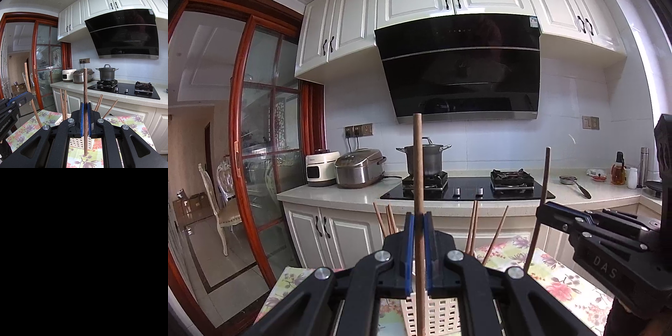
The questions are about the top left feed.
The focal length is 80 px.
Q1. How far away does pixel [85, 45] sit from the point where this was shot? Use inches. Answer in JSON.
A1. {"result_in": 55.2}

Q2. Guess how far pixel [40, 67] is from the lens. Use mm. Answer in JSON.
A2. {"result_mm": 1317}

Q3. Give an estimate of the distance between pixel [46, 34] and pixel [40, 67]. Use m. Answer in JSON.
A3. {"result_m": 0.709}

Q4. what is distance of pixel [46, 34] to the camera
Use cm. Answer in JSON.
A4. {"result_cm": 128.6}

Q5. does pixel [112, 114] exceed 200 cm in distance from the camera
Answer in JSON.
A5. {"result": false}

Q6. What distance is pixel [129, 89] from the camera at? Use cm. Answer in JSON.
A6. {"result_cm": 75.6}

